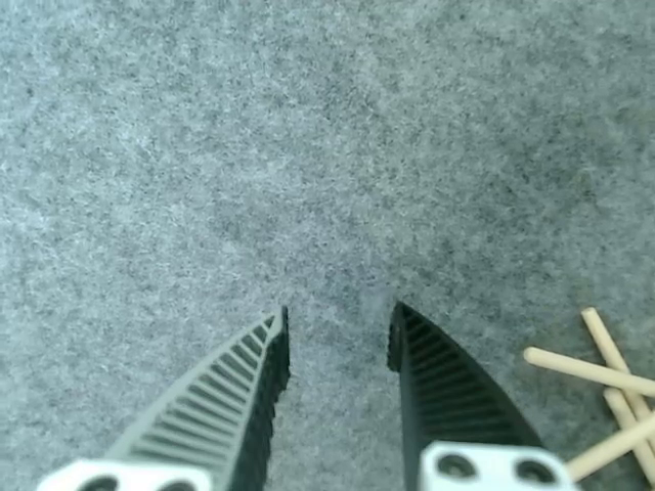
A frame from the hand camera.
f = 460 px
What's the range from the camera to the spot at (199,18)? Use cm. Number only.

15.3

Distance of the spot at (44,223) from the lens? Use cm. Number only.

15.4

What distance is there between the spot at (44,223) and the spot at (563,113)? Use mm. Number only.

178

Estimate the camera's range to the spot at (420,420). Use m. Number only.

0.089

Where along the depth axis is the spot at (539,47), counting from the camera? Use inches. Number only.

6.2

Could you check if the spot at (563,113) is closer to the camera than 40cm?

yes

